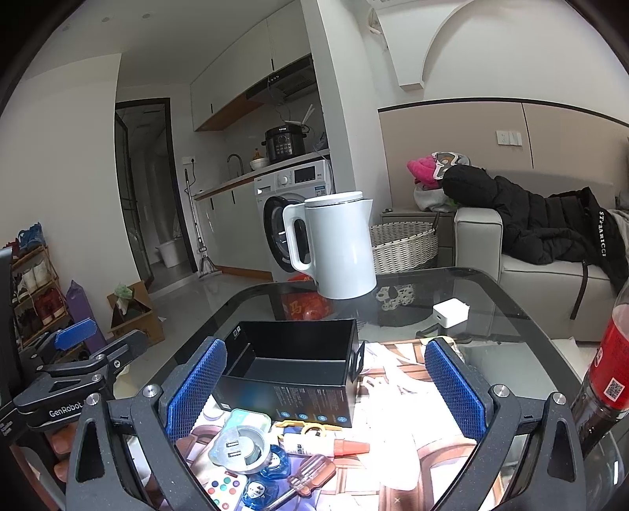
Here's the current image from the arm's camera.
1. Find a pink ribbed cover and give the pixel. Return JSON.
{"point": null}
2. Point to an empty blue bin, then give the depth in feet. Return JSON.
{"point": null, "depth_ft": null}
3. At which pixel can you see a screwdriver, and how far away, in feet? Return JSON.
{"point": [308, 477], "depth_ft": 0.5}
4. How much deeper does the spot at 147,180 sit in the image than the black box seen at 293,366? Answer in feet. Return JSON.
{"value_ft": 8.2}
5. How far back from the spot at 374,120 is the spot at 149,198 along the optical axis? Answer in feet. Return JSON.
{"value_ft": 5.2}
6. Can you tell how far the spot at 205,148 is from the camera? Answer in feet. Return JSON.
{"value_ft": 7.4}
